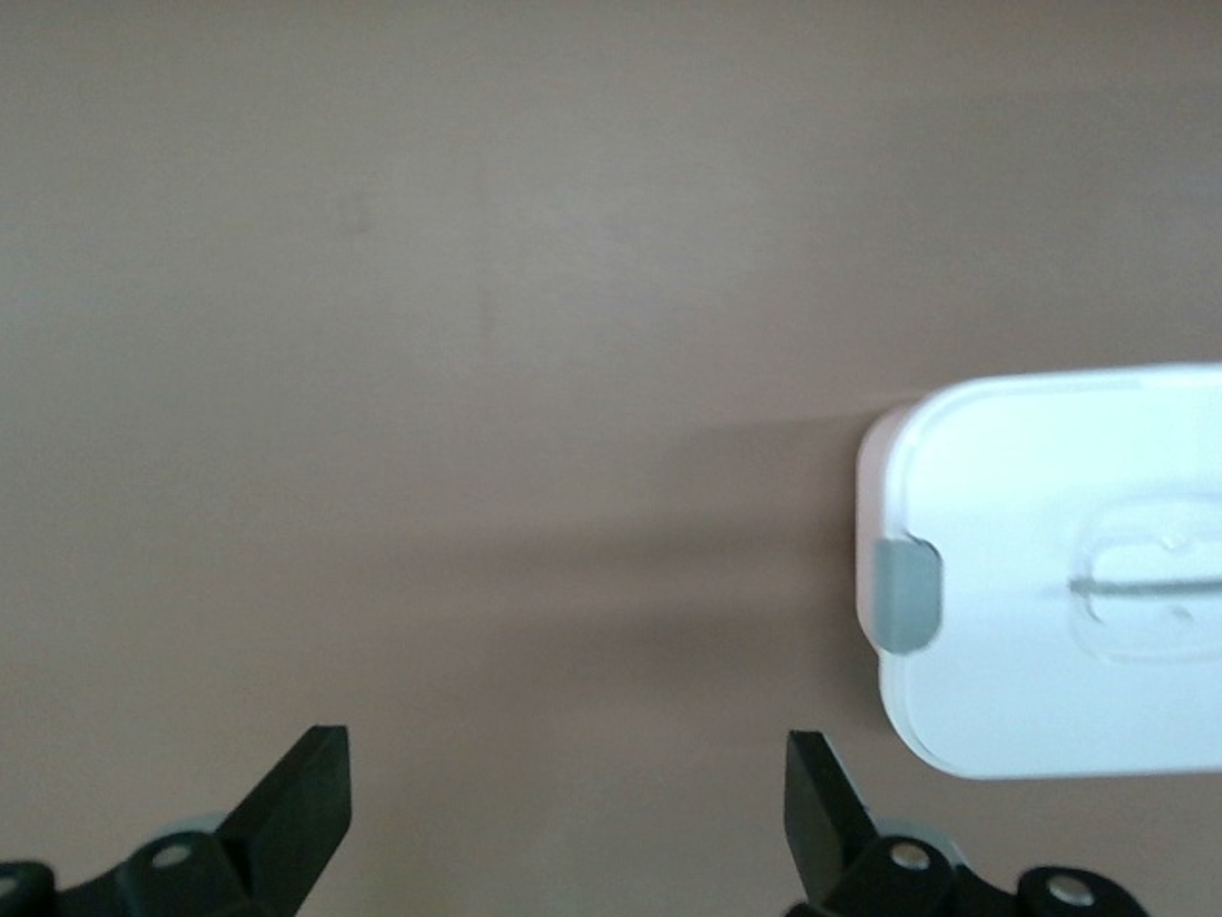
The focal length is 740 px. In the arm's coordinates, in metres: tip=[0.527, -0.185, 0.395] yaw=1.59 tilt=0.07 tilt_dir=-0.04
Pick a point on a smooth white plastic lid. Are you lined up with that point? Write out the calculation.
Smooth white plastic lid: at (1041, 511)
Where the gripper would land: (605, 464)
Gap right in the image ~ 0.247 m
Gap up in the image ~ -0.009 m
Image right, in the arm's axes = (cos(yaw), sin(yaw)) = (cos(1.59), sin(1.59)) = (-0.019, 1.000)
Image up, in the arm's axes = (-sin(yaw), cos(yaw)) = (-1.000, -0.019)
Move = gap right * image right + gap up * image up = 0.247 * (-0.019, 1.000) + (-0.009) * (-1.000, -0.019) = (0.004, 0.247) m
New position = tip + move = (0.527, -0.185) + (0.004, 0.247) = (0.531, 0.062) m
Length of the move = sqrt(0.004**2 + 0.247**2) = 0.247 m
Lined up (within 0.02 m)? 0.247 >= 0.02, so no
